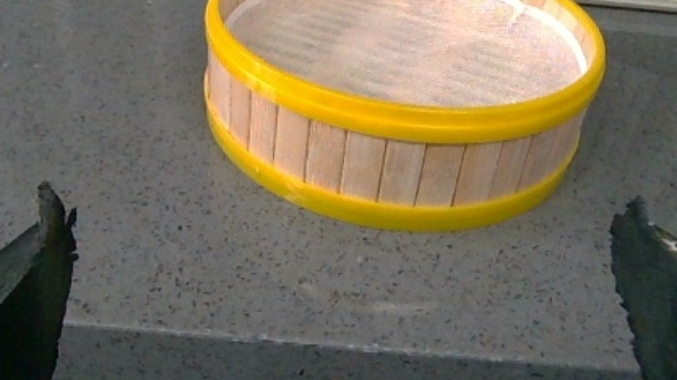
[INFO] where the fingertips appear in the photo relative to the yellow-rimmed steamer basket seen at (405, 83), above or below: below
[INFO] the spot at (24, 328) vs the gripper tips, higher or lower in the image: lower
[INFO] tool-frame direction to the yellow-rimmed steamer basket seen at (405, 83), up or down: down
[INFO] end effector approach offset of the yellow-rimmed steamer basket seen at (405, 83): 24.3 cm
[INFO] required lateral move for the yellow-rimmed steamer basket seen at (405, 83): right
